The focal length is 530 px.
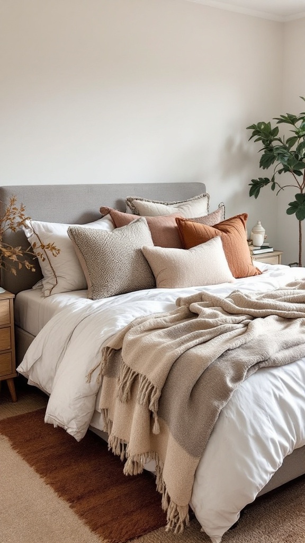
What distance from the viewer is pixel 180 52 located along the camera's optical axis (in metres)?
4.24

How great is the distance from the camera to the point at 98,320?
2.56m

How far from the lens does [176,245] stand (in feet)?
11.5

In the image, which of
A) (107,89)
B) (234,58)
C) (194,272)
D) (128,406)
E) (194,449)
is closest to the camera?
(194,449)

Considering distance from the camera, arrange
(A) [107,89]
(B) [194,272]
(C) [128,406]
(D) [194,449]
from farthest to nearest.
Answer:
1. (A) [107,89]
2. (B) [194,272]
3. (C) [128,406]
4. (D) [194,449]

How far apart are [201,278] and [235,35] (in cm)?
255

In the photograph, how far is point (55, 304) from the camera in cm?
298

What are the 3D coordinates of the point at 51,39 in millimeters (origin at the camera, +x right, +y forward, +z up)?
(-665, 3494, 1520)

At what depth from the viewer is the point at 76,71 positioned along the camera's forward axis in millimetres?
3650

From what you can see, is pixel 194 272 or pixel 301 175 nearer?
pixel 194 272

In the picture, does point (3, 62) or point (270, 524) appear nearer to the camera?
point (270, 524)

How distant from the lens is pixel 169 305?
107 inches

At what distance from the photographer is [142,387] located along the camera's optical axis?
2.03m

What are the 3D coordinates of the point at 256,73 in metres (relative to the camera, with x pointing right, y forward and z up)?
(0.94, 4.83, 1.79)

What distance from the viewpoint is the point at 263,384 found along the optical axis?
195 cm

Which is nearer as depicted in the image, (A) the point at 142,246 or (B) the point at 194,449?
(B) the point at 194,449

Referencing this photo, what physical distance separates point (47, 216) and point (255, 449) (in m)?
2.19

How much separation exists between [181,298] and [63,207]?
1338mm

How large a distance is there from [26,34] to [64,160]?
82cm

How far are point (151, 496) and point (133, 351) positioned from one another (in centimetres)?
61

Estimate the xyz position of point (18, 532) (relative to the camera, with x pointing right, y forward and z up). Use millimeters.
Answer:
(-502, 1991, -973)

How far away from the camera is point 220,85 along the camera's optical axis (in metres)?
4.55

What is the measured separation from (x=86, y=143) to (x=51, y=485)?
7.69 feet
